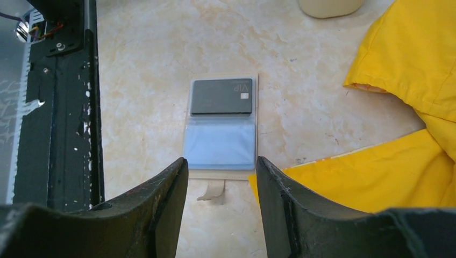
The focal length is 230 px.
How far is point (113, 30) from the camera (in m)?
0.427
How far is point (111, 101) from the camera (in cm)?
37.1
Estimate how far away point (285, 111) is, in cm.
32.2
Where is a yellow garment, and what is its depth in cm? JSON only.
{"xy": [398, 174], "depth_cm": 25.9}
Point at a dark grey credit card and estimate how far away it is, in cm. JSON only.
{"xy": [220, 96], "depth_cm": 33.2}
